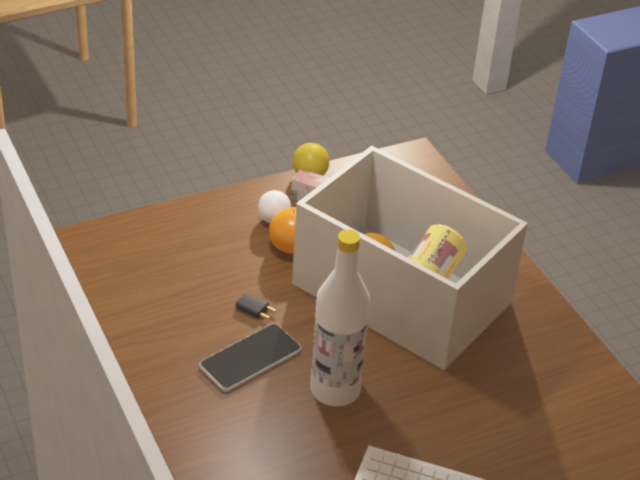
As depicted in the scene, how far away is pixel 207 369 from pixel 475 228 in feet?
1.590

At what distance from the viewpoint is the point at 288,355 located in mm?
2025

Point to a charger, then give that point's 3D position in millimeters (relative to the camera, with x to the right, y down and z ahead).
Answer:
(253, 306), at (-106, 106, 2094)

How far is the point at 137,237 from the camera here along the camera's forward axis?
2.226 metres

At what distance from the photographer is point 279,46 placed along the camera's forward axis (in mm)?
4144

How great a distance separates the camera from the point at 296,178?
230.2 centimetres

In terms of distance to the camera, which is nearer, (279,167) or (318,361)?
(318,361)

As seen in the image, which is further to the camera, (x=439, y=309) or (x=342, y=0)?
(x=342, y=0)

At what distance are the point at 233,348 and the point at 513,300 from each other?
1.554 ft

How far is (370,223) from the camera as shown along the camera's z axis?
7.412 ft

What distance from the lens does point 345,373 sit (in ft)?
6.290

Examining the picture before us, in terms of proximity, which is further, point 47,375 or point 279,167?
point 279,167

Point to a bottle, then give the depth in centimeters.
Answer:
(340,328), 185.6 centimeters

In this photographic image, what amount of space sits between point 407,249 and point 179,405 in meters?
0.512

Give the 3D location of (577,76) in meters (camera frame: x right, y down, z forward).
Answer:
(0.695, -0.441, 3.554)

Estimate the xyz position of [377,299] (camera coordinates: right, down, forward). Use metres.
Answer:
(0.089, 0.092, 2.044)

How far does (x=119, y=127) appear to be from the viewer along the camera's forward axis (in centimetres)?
377.4

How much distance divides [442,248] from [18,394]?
4.394 ft

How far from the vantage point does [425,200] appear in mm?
2147
